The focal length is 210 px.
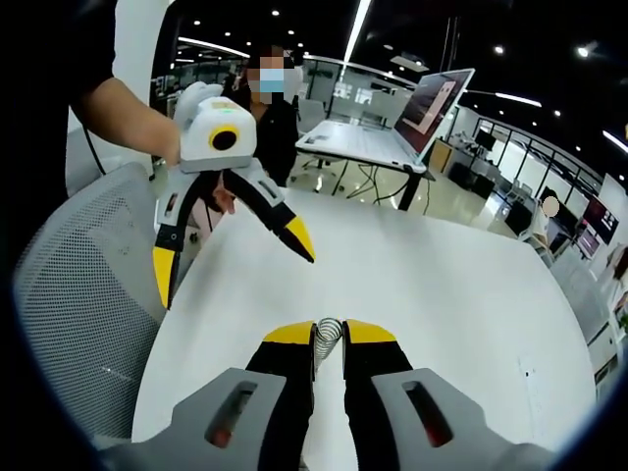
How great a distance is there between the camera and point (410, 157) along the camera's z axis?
389mm

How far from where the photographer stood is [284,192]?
0.487 m

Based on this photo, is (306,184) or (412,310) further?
(306,184)

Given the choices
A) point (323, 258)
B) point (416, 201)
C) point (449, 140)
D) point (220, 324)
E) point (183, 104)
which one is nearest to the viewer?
point (183, 104)

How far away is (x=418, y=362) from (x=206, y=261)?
33.3cm

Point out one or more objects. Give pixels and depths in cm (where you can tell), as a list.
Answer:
- grey mesh chair (79,295)
- person (266,109)
- spring (329,339): 11.4 cm

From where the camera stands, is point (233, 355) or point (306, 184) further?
point (306, 184)

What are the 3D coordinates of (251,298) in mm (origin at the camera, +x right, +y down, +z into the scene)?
(-93, 86, 250)

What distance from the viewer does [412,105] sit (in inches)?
19.45

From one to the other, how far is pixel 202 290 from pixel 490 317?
49.5cm

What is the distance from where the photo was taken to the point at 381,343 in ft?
0.264

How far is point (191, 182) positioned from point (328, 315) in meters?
0.222

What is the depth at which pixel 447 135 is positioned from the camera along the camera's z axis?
13.911 ft

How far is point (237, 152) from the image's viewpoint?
17.5 cm

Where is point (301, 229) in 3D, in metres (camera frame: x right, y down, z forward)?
(-0.022, -0.004, 0.217)

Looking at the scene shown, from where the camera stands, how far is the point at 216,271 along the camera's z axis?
0.270 meters

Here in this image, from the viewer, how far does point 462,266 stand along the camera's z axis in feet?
1.289

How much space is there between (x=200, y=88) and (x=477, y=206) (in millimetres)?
4561
